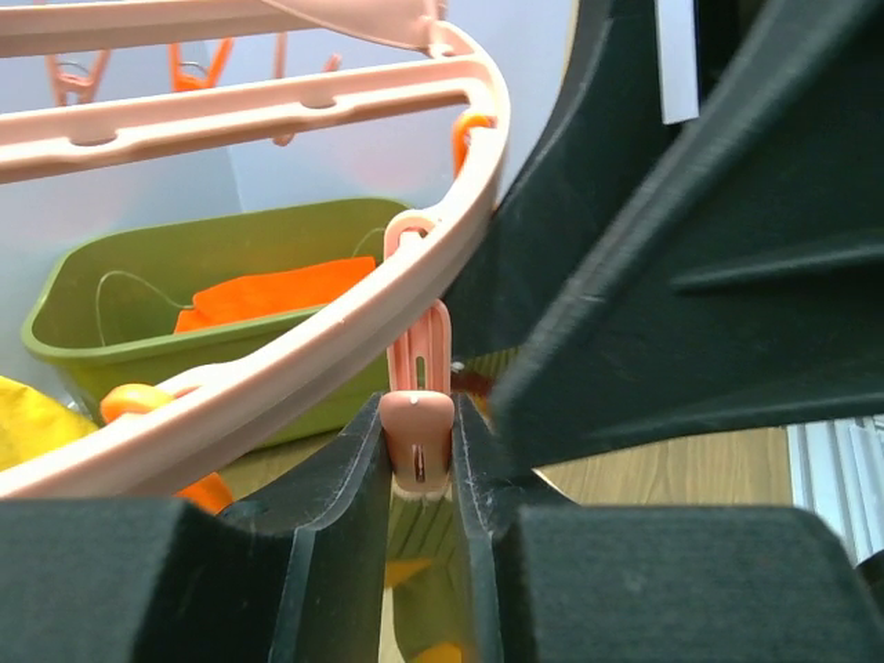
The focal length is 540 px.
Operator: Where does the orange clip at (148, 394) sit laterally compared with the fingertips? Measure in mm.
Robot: 44 mm left.
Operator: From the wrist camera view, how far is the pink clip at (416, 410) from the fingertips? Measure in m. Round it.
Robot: Approximately 0.03 m.
